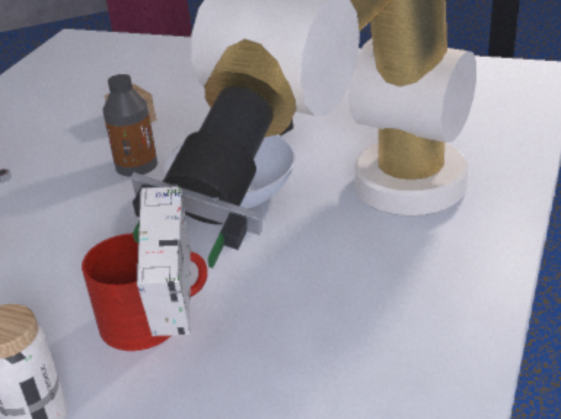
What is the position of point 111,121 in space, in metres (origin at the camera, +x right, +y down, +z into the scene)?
(-0.218, -0.114, 1.046)

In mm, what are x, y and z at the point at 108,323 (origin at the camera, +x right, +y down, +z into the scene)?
(-170, 113, 794)

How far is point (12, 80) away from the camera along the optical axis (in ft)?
4.53

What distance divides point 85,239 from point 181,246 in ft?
1.42

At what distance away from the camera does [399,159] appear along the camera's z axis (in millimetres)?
956

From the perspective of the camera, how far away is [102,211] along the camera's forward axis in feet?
3.36

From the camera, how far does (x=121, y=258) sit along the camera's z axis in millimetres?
843

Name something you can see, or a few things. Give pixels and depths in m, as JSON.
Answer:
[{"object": "bottle", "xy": [128, 128], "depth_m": 1.048}, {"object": "jar", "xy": [18, 371], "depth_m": 0.666}, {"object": "box", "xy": [163, 261], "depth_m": 0.557}]

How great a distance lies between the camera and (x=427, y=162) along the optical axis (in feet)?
3.14

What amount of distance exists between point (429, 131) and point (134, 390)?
0.42 metres

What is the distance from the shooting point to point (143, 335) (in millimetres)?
798

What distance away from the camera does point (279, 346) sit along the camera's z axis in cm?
79.9

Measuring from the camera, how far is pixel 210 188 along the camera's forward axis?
0.61 meters
